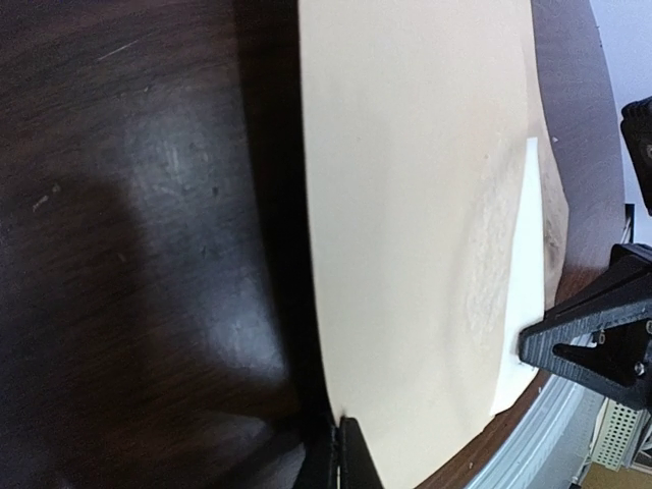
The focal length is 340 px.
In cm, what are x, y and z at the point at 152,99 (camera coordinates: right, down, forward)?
(-4.0, -3.4, 6.3)

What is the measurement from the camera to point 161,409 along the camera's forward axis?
0.071 m

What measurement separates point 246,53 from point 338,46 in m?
0.026

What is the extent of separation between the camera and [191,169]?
0.232ft

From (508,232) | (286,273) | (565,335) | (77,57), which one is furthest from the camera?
(508,232)

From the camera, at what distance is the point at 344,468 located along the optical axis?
0.067 meters

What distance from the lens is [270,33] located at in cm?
7.7

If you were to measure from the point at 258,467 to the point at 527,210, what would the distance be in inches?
6.58

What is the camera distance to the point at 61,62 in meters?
0.050

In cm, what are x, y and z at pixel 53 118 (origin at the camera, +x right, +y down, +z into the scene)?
(-5.9, -2.8, 5.1)

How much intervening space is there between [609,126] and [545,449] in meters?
0.397

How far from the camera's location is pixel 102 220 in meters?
0.061

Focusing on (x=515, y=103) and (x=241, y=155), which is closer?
(x=241, y=155)

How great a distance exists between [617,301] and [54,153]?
19.3 cm

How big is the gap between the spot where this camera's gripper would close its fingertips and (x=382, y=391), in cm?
2.3

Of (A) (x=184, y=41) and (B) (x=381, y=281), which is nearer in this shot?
(A) (x=184, y=41)

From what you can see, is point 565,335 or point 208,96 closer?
point 208,96

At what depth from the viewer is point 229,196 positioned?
77 millimetres

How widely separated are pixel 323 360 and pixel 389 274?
0.033 m

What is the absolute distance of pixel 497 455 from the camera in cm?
18.8

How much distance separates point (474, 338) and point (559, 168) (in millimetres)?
147

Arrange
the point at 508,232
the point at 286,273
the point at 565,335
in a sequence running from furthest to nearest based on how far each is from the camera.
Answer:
the point at 508,232
the point at 565,335
the point at 286,273

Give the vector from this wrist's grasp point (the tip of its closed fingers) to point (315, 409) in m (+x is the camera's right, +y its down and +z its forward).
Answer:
(-0.007, -0.006, 0.004)

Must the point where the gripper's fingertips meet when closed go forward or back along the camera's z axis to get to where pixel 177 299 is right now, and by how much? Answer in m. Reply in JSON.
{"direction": "back", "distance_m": 0.021}

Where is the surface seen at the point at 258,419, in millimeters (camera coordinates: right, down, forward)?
(-21, 46, 86)

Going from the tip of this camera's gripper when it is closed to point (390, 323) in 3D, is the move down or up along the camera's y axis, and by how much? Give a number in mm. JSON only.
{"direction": "up", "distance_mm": 31}

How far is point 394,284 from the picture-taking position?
10.6 centimetres
